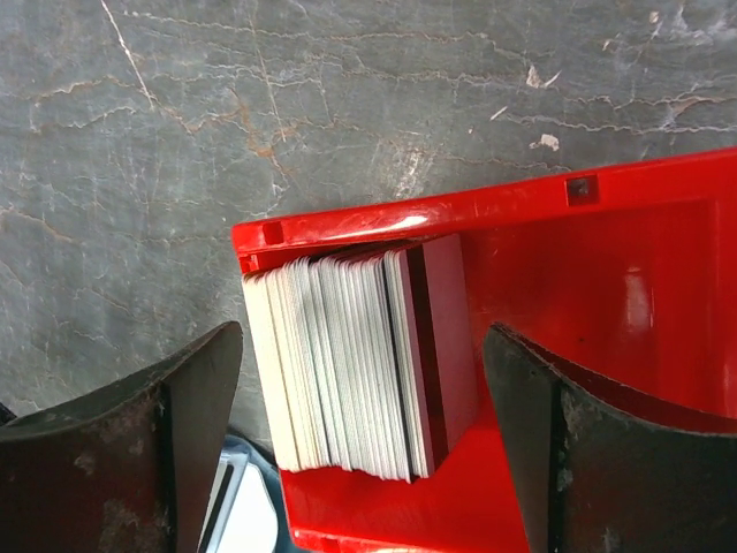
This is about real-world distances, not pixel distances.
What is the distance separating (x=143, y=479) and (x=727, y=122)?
0.20 meters

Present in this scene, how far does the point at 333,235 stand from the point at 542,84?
0.11 meters

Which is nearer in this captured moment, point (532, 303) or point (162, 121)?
point (532, 303)

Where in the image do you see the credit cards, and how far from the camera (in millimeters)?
(346, 363), 166 millimeters

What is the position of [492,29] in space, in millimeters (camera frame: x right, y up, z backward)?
(50, 99, -177)

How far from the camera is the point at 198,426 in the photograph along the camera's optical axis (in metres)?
0.11

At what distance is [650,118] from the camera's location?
163 mm

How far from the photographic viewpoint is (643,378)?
0.18 meters

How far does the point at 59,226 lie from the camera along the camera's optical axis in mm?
306

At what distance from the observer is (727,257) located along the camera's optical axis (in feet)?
0.32

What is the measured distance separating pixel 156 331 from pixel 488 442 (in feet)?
0.70

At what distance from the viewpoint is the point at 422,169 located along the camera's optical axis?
0.20 meters

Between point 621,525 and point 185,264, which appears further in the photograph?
point 185,264

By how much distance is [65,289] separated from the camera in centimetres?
31.8

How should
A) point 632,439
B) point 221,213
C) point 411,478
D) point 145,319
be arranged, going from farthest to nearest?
point 145,319 > point 221,213 > point 411,478 > point 632,439

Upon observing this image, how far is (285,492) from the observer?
185mm

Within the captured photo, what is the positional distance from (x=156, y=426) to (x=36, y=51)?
1.005 feet

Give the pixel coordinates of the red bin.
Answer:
[576, 230]

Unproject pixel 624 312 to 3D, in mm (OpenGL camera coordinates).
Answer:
(101, -14, -175)
